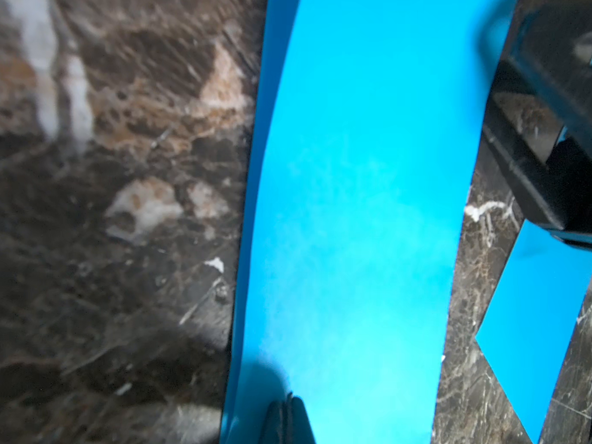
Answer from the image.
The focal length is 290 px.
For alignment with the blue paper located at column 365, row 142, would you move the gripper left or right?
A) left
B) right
B) right
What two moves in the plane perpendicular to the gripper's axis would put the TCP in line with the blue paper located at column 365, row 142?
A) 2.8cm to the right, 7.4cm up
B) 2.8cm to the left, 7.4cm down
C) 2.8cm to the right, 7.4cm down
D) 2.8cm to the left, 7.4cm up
A) 2.8cm to the right, 7.4cm up
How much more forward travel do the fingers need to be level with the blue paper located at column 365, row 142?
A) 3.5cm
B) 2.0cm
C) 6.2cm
A) 3.5cm
